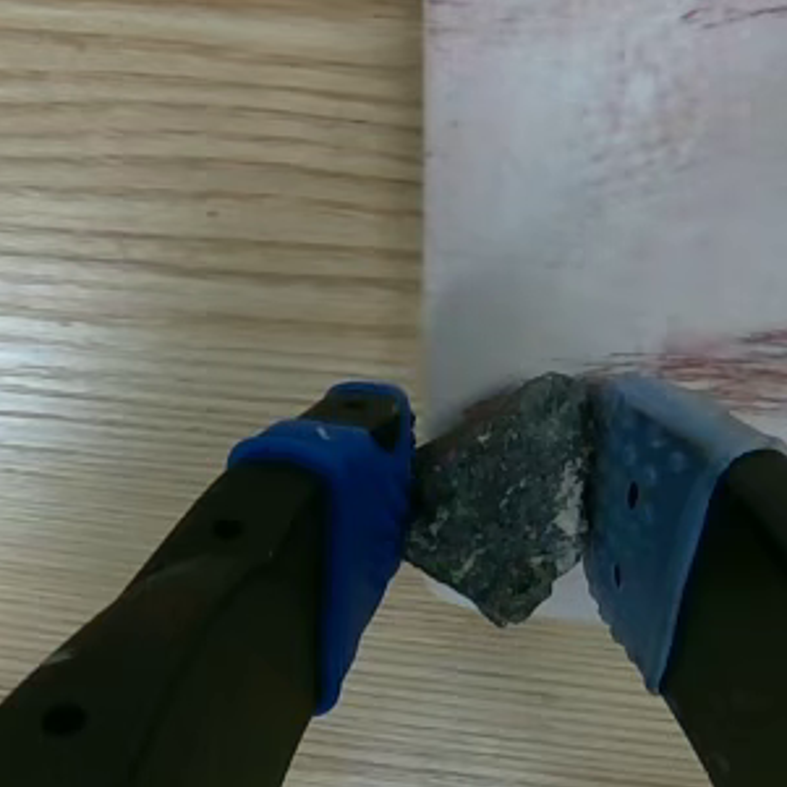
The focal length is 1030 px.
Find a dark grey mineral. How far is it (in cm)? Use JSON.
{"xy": [498, 526], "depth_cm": 12.9}
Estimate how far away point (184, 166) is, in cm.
12.4
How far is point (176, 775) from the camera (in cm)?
7.8
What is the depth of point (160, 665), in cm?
8.0
